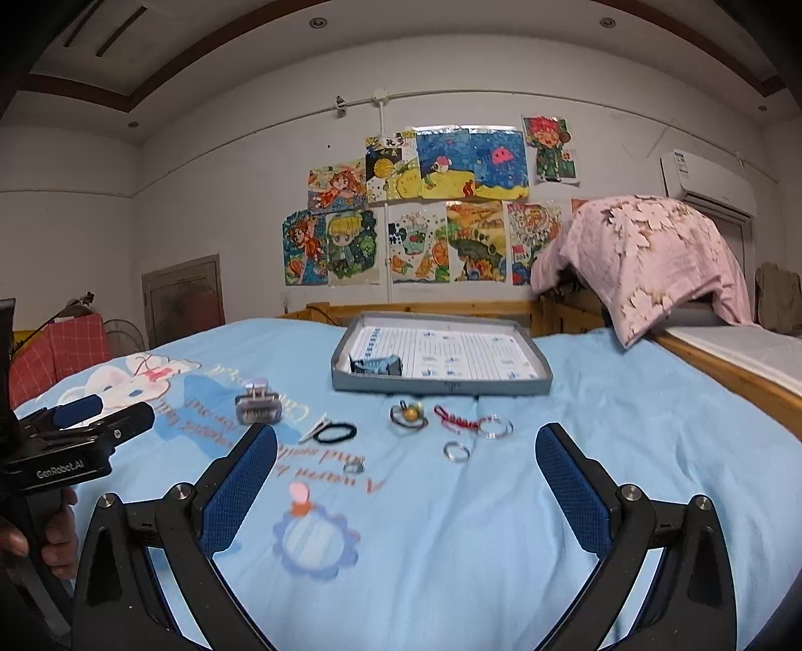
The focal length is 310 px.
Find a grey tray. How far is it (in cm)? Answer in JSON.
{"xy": [344, 380], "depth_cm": 46.0}
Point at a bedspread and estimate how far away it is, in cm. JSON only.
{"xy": [421, 552], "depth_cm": 17.7}
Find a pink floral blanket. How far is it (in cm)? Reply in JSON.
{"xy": [650, 254], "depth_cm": 47.8}
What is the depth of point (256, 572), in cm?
14.2
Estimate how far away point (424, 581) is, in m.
0.151
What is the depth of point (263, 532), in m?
0.183
